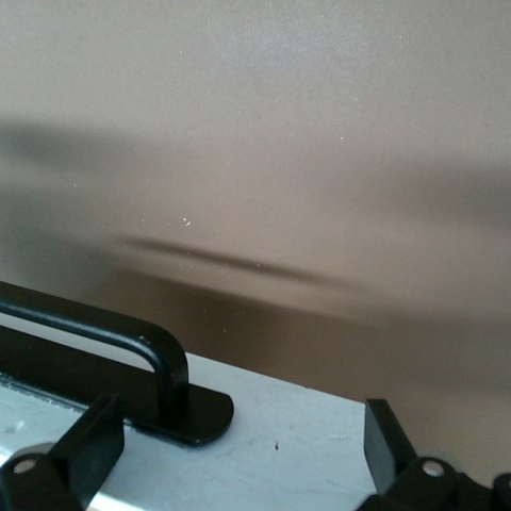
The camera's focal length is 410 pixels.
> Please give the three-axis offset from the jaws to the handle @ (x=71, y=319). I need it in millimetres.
63 millimeters to the left, 39 millimeters up, 10 millimeters back
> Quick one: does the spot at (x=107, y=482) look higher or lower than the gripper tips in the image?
lower
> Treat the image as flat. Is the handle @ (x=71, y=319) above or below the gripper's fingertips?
above
